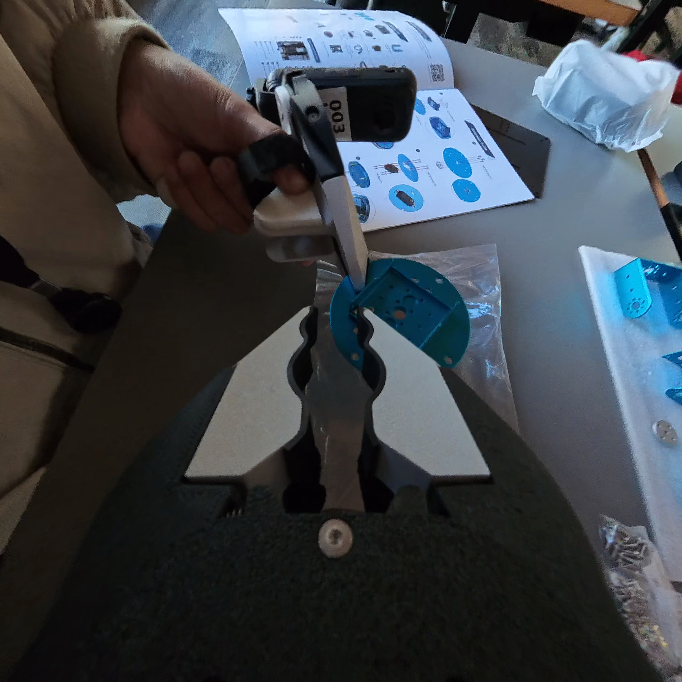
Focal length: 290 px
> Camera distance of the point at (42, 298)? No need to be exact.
0.18m
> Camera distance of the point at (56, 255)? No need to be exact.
0.19m
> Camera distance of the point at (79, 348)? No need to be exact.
0.21m
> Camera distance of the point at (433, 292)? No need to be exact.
0.17m
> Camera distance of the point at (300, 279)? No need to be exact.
0.26m
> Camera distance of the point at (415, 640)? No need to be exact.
0.04m
